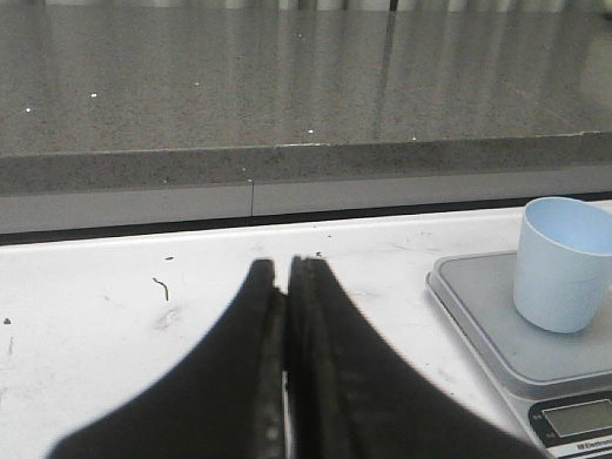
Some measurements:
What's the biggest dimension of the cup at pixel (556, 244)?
10.1 cm

